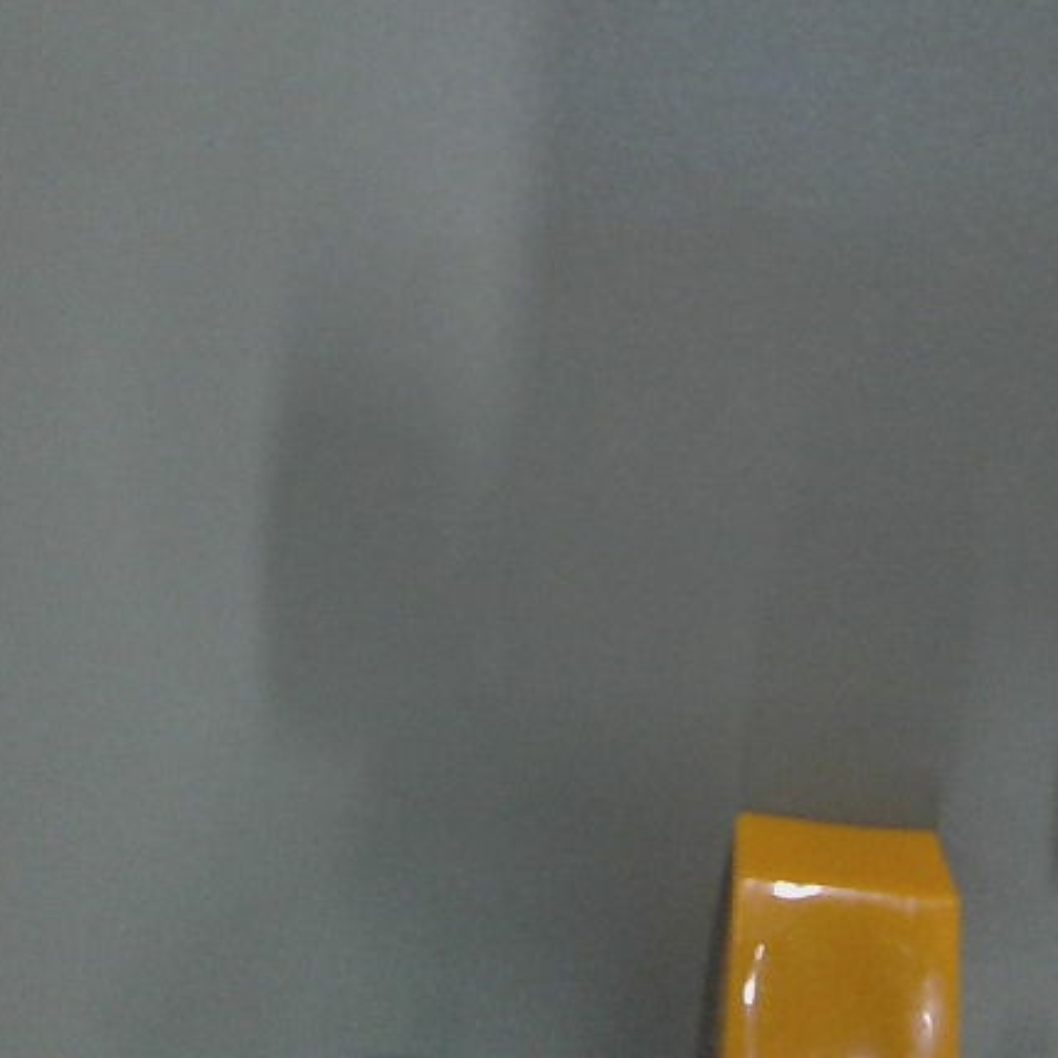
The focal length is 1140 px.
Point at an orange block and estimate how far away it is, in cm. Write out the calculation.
Location: (847, 911)
Edges: (731, 935), (958, 935)
Size in pixels = 958 − 731 = 227 px
Physical size ≈ 3.0 cm
Depth = focal length × physical size / size in pixels = 1140 × 3.0 / 227 = 15.1 cm
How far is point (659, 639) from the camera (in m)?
0.173
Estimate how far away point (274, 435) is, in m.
0.171
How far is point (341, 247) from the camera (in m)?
0.166
